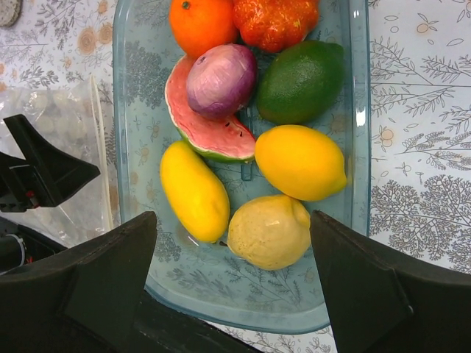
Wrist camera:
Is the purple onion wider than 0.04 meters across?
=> yes
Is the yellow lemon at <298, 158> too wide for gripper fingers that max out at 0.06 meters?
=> yes
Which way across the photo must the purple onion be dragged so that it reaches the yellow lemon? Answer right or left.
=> right
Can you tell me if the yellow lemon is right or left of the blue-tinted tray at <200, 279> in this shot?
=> right
